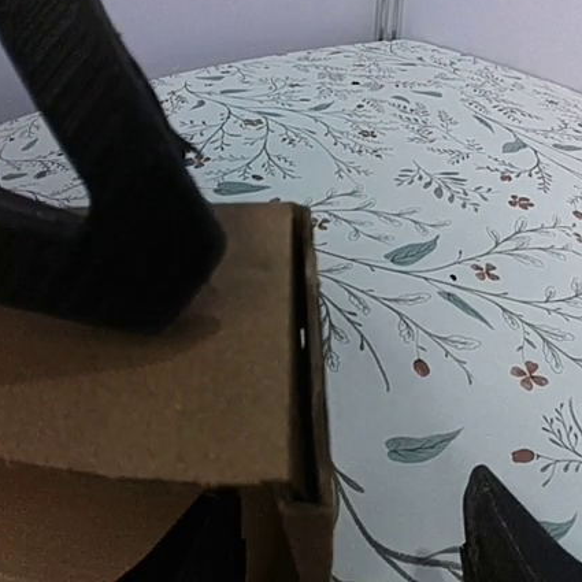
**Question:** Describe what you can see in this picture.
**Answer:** A brown cardboard box sits on a white surface printed with leafy branches and small reddish flowers. A thick black object reaches over the top of the box from the left, and two dark gripper fingertips show at the bottom edge. A pale, plain wall or panel is in the background.

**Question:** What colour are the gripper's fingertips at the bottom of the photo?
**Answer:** Black

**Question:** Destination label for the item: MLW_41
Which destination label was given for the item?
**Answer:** MLW_41

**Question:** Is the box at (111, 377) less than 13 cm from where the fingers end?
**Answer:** yep

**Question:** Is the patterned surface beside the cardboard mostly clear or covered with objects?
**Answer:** Mostly clear

